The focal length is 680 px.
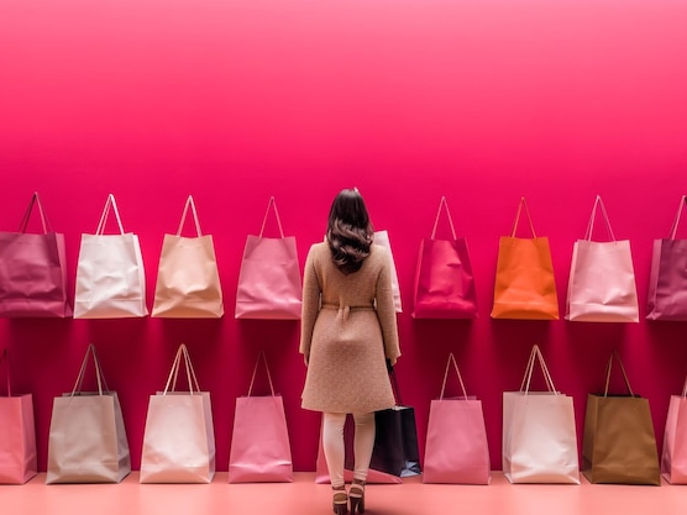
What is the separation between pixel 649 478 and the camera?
398cm

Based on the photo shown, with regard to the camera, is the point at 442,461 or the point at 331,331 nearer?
the point at 331,331

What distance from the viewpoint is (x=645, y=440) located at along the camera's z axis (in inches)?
158

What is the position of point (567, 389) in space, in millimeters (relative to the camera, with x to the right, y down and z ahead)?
(1444, 852, 4356)

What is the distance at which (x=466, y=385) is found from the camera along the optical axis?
4.36 m

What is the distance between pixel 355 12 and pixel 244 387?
8.34 ft

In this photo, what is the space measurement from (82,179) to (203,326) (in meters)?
1.23

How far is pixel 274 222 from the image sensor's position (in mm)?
4442

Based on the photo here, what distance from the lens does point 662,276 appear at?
4086mm

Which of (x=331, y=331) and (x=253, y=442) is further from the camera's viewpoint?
(x=253, y=442)

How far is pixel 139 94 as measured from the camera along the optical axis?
14.5 ft

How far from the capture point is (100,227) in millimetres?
4338

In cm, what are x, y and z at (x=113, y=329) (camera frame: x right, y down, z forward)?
(-148, 46, 439)

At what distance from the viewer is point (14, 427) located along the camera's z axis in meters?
4.09

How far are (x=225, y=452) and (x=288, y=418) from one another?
1.50ft

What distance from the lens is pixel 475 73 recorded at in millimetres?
4436

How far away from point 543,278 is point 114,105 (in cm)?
294

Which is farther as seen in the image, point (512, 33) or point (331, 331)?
point (512, 33)

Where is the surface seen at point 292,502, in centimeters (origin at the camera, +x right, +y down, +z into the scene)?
(-28, 134, 372)

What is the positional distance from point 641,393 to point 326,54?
2.99 m

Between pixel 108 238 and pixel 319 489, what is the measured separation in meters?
1.94
